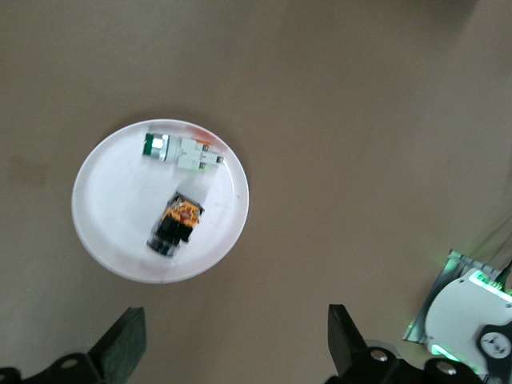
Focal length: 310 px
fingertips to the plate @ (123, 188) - left: 0.136 metres, up: 0.055 metres, forward: 0.174 metres
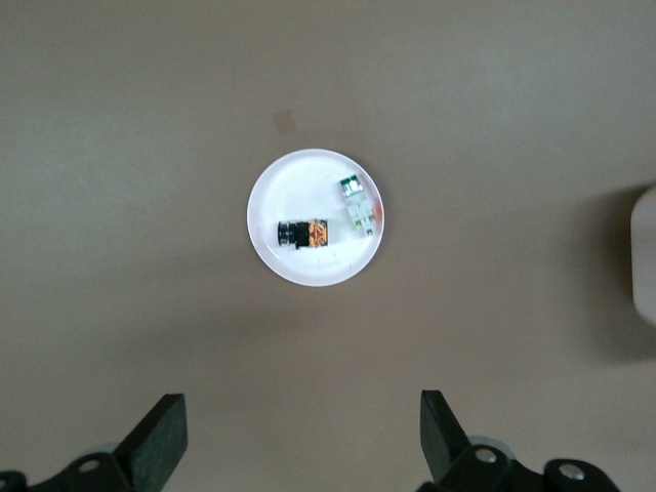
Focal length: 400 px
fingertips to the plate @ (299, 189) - left: 0.033 metres, up: 0.112 metres, forward: 0.392 metres
